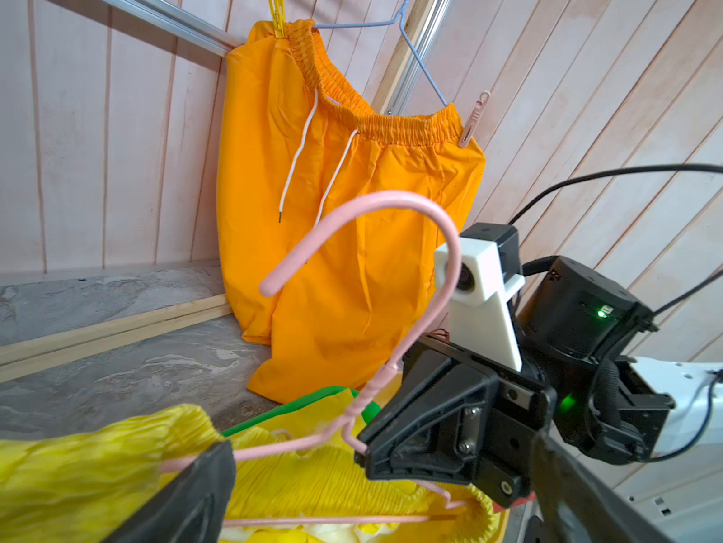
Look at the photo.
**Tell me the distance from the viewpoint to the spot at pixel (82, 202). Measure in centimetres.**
approximately 47.5cm

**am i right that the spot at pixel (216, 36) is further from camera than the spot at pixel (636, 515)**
yes

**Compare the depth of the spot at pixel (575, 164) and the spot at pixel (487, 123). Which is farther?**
the spot at pixel (487, 123)

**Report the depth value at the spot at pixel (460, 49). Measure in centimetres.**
approximately 69.6cm

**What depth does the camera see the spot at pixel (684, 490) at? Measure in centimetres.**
approximately 30.0cm

